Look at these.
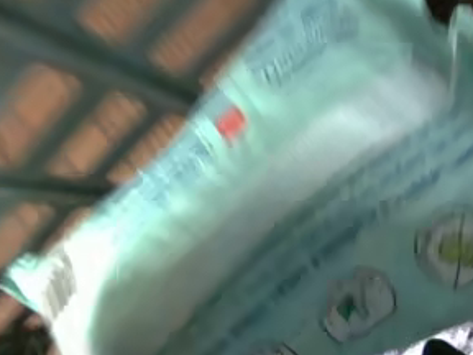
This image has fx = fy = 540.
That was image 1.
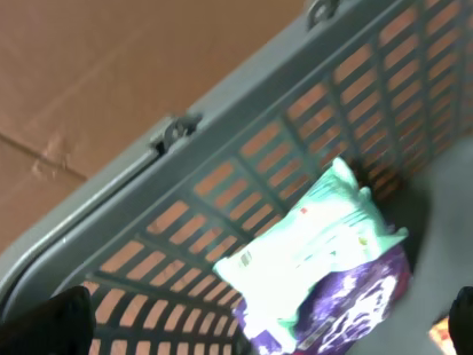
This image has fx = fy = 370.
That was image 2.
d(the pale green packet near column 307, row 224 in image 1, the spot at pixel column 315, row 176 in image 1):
0.008m
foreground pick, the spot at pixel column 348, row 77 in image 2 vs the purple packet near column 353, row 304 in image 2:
The spot at pixel column 348, row 77 in image 2
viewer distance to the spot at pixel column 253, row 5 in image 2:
0.380m
